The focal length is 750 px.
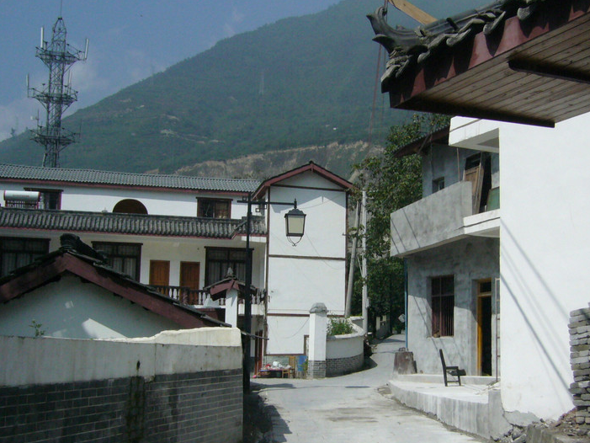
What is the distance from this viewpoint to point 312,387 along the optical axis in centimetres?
2042

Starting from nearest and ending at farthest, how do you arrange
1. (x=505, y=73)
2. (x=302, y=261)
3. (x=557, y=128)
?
(x=505, y=73), (x=557, y=128), (x=302, y=261)

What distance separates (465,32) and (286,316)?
27344 millimetres

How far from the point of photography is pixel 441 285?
20.2 m

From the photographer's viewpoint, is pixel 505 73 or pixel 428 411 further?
pixel 428 411

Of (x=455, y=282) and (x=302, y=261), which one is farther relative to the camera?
(x=302, y=261)

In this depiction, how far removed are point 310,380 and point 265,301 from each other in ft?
24.0

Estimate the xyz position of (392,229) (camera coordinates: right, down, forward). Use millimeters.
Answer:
(2849, 234, 21640)

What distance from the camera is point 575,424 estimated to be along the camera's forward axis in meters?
8.25

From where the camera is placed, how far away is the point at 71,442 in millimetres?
6322

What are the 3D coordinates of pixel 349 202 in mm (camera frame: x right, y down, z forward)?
(2908, -999, 39493)

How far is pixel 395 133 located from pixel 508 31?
1089 inches

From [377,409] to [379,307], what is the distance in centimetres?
2522

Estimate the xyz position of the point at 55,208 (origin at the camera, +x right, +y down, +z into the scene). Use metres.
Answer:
(-11.30, -0.60, 35.99)

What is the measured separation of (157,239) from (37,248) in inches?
206

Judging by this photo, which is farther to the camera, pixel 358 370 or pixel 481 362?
pixel 358 370

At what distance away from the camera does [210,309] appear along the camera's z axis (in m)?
22.2

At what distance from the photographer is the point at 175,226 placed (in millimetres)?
32901

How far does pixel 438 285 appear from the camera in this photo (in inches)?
803

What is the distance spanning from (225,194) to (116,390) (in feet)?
97.4

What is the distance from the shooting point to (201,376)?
9.37 m

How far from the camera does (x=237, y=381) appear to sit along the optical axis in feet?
35.5

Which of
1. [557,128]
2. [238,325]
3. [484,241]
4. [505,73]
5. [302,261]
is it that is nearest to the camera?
[505,73]
